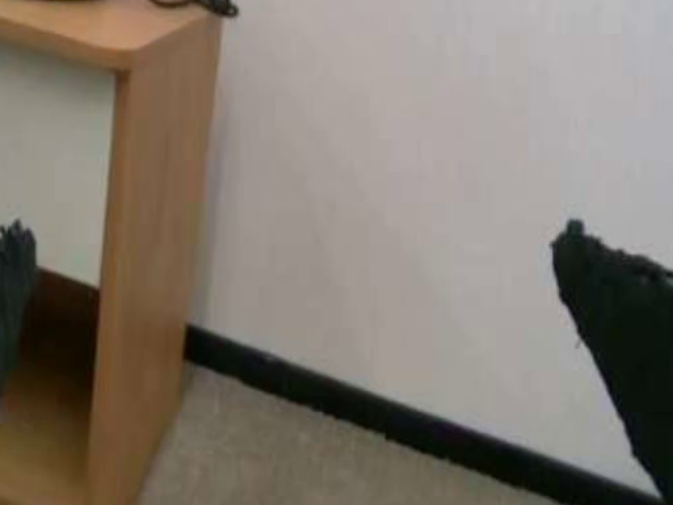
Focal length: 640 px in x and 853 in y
depth of the surface at column 55, row 122: 501 mm.
the surface at column 291, row 315 or the surface at column 202, row 172 in front: The surface at column 202, row 172.
distance from camera to the surface at column 294, row 413: 974 mm.
depth order the surface at column 87, row 144 vs the surface at column 209, row 445 - farther: The surface at column 209, row 445.
